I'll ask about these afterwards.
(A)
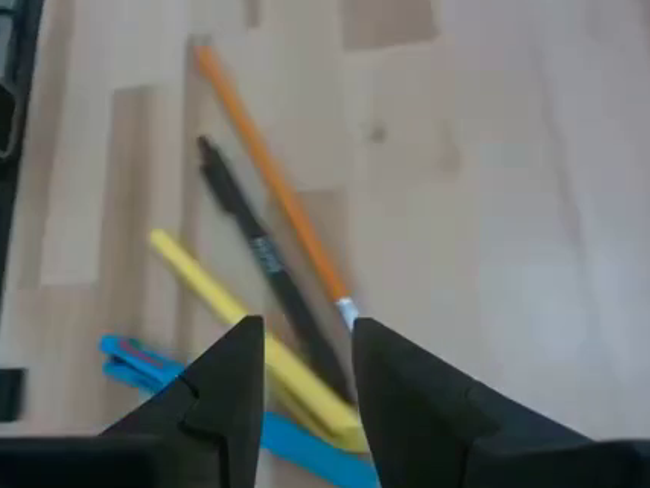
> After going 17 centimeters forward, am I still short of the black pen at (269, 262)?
nope
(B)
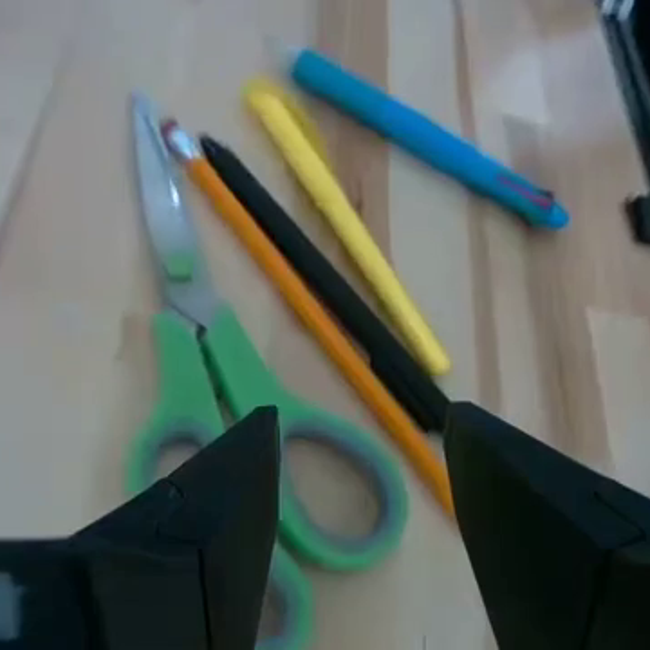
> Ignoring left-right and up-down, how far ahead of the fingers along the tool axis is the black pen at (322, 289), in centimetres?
9.7 centimeters
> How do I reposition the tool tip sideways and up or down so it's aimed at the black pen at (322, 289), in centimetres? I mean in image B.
left 0.9 centimeters; up 0.0 centimeters
